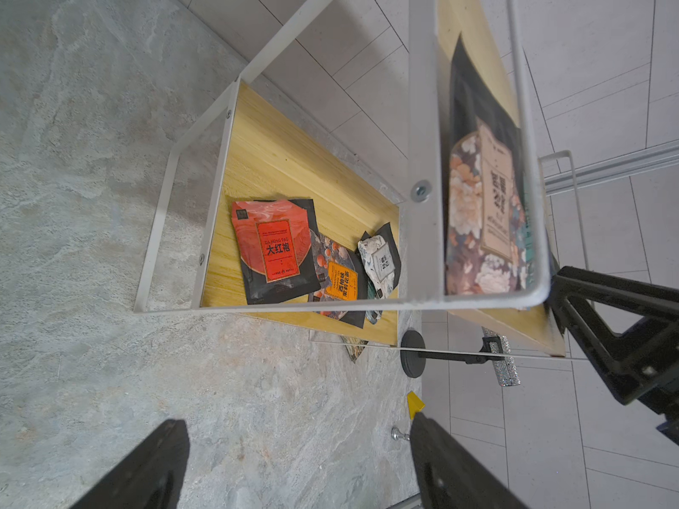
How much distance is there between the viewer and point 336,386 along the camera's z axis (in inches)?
20.51

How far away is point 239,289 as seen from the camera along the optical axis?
22.1 cm

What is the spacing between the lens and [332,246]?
0.313m

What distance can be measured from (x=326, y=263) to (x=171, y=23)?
14.85 inches

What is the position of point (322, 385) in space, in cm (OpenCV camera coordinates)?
(-3.3, 21.7, 49.3)

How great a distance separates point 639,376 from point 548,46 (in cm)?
47.3

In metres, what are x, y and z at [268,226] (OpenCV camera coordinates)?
(-0.063, -0.022, 0.242)

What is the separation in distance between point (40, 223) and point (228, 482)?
1.156ft

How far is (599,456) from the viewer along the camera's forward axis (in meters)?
0.605

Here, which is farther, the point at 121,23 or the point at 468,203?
the point at 121,23

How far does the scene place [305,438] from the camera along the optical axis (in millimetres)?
449

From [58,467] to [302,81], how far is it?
0.603m

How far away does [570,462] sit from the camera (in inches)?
24.59

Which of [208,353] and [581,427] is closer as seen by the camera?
[208,353]

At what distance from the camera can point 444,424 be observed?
77.4 cm

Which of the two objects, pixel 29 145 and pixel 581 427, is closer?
pixel 29 145

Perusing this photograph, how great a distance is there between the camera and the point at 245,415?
373mm
